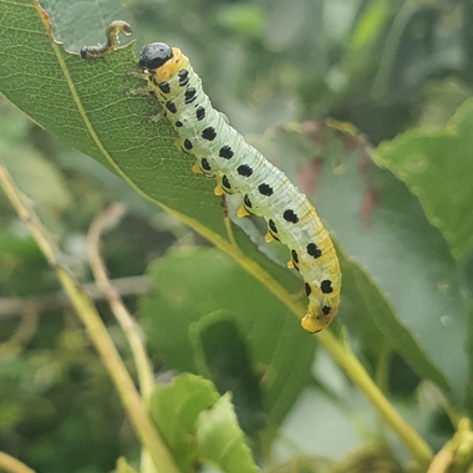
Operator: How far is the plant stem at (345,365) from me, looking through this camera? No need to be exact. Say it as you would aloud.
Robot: Eleven centimetres.
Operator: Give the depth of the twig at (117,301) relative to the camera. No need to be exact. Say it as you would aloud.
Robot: Twelve centimetres.
